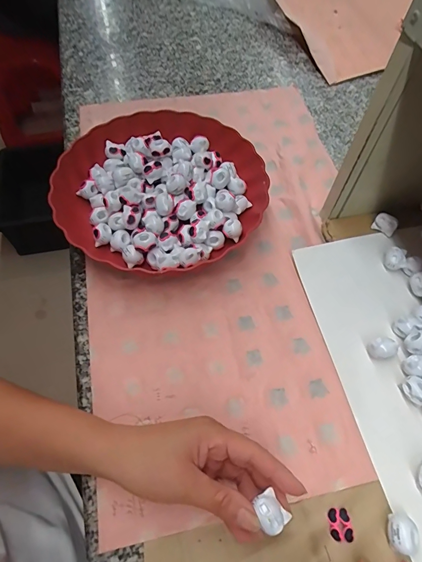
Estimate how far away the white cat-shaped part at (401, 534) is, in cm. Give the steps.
Opposite edges: (403, 512), (403, 555)
True size ≈ 3.4 cm
Size in the image = 555 − 512 = 43 px
Focal length ≈ 350 px
Depth = focal length × true size ÷ size in the image = 350 × 3.4 ÷ 43 = 27.7 cm
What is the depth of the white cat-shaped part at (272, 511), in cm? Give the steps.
Opposite edges: (256, 496), (282, 531)
True size ≈ 3.1 cm
Size in the image = √((282 − 256)² + (531 − 496)²) = 44 px
Depth = focal length × true size ÷ size in the image = 350 × 3.1 ÷ 44 = 24.7 cm
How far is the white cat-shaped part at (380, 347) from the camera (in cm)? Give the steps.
Opposite edges: (366, 348), (398, 348)
True size ≈ 3.1 cm
Size in the image = 398 − 366 = 32 px
Depth = focal length × true size ÷ size in the image = 350 × 3.1 ÷ 32 = 33.9 cm
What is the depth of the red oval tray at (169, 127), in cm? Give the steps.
Opposite edges: (49, 191), (269, 189)
True size ≈ 27.5 cm
Size in the image = √((269 − 49)² + (191 − 189)²) = 220 px
Depth = focal length × true size ÷ size in the image = 350 × 27.5 ÷ 220 = 43.8 cm
